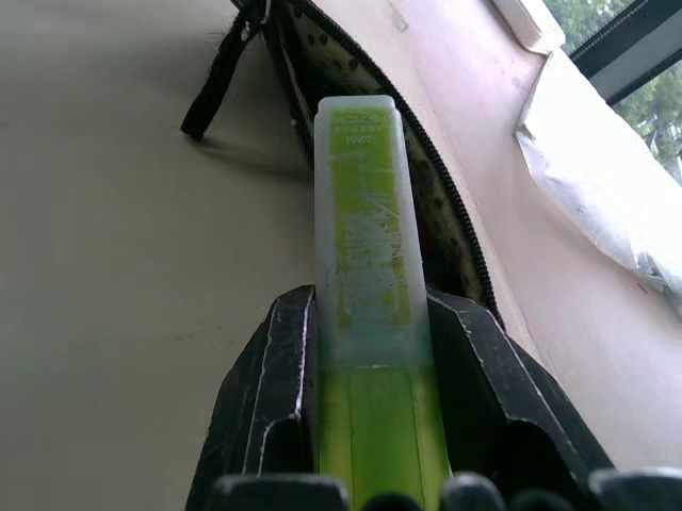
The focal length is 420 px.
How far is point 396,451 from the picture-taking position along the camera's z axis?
75 mm

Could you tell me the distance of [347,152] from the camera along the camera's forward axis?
0.105 metres

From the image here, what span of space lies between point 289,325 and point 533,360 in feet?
0.134

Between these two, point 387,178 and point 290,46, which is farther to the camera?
point 290,46

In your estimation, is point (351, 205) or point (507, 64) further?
point (507, 64)

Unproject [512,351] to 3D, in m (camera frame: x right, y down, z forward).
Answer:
(0.029, 0.016, 0.068)

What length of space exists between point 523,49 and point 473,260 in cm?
56.2

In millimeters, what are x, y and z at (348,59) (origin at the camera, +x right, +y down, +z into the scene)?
(5, -67, 143)

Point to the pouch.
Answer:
(453, 234)

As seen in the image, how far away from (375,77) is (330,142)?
0.143 feet

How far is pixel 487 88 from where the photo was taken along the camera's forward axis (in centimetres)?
45.0

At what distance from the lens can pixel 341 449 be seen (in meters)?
0.075

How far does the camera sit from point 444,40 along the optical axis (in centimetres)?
44.9

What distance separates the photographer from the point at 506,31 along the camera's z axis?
58.2cm

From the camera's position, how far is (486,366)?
0.064 metres

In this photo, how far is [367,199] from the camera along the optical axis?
0.323ft

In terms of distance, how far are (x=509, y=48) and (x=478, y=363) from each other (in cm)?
62.7

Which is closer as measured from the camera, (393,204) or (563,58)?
(393,204)
